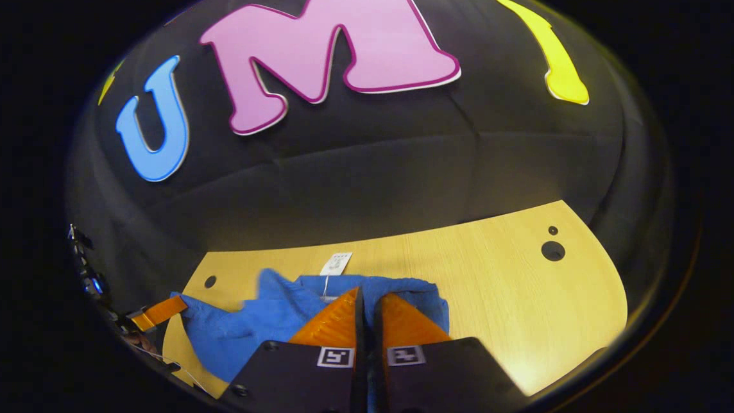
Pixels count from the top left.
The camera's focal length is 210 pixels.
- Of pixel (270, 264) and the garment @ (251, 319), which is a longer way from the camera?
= pixel (270, 264)
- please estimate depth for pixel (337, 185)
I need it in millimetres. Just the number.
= 361
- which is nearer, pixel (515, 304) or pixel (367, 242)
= pixel (515, 304)
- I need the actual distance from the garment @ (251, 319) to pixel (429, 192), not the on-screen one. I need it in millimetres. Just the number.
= 365
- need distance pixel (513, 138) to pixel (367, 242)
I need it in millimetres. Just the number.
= 386
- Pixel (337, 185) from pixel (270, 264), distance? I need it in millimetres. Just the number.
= 312
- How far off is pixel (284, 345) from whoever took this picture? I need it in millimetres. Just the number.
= 61
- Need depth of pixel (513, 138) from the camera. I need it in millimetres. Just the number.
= 263
